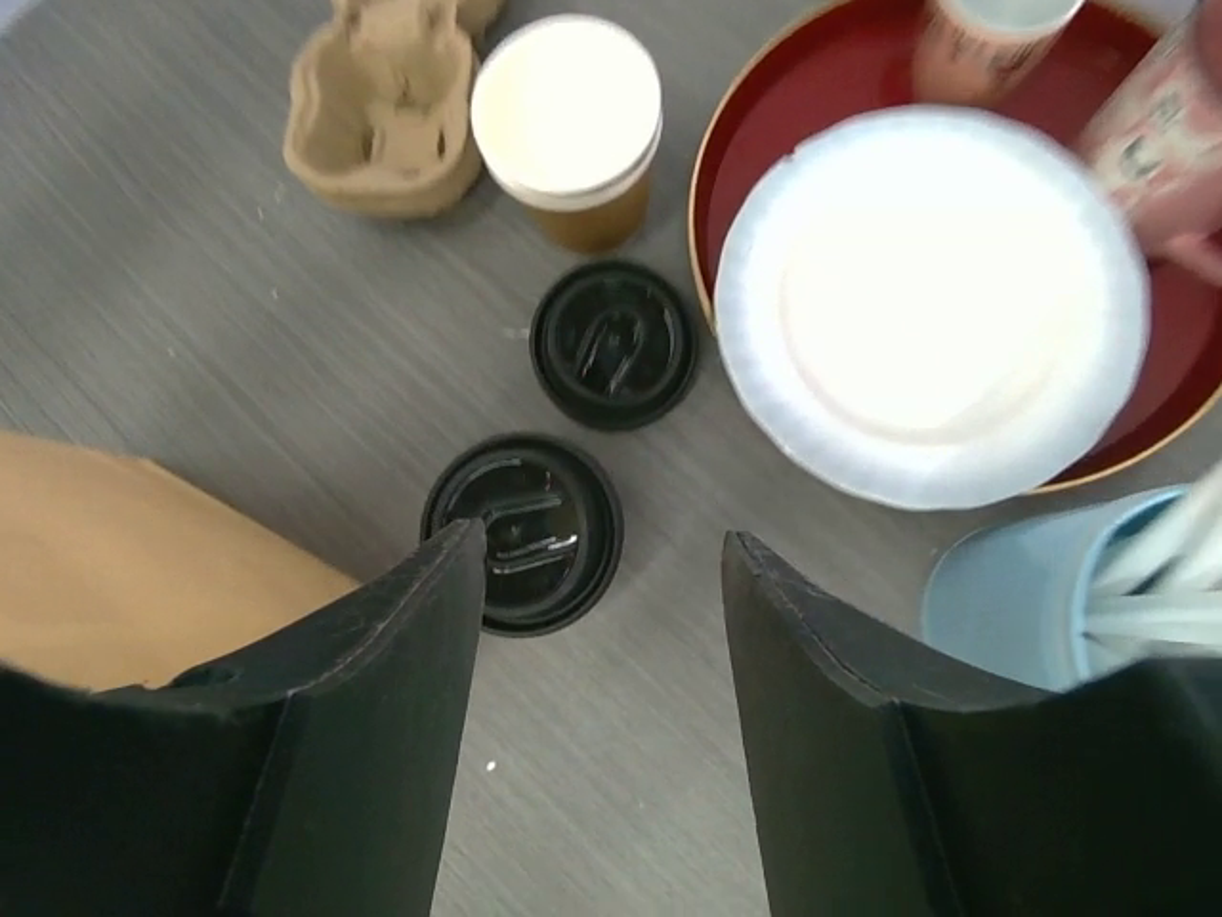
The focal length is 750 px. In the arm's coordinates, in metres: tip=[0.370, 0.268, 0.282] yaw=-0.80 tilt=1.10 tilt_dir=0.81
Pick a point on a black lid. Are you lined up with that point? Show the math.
Black lid: at (545, 501)
Going straight down, the gripper lands at: (649, 598)
Gap right in the picture ≈ -0.040 m
Gap up in the picture ≈ 0.036 m
Picture right, in the arm's axes = (cos(yaw), sin(yaw)) = (cos(-0.80), sin(-0.80)) = (0.697, -0.717)
Picture up, in the arm's axes = (-sin(yaw), cos(yaw)) = (0.717, 0.697)
Move = gap right × picture right + gap up × picture up = -0.040 × (0.697, -0.717) + 0.036 × (0.717, 0.697) = (-0.002, 0.054) m
New position = tip + move = (0.370, 0.268) + (-0.002, 0.054) = (0.368, 0.322) m
Distance to move = √((-0.002)² + 0.054²) = 0.054 m
Lined up (within 0.02 m)? 0.054 ≥ 0.02, so no
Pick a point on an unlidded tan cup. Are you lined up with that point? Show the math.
Unlidded tan cup: at (566, 100)
Going straight down, the gripper lands at: (649, 598)
Gap right in the picture ≈ -0.033 m
Gap up in the picture ≈ 0.220 m
Picture right, in the arm's axes = (cos(yaw), sin(yaw)) = (cos(-0.80), sin(-0.80)) = (0.697, -0.717)
Picture up, in the arm's axes = (-sin(yaw), cos(yaw)) = (0.717, 0.697)
Move = gap right × picture right + gap up × picture up = -0.033 × (0.697, -0.717) + 0.220 × (0.717, 0.697) = (0.135, 0.177) m
New position = tip + move = (0.370, 0.268) + (0.135, 0.177) = (0.505, 0.445) m
Distance to move = √(0.135² + 0.177²) = 0.223 m
Lined up (within 0.02 m)? 0.223 ≥ 0.02, so no
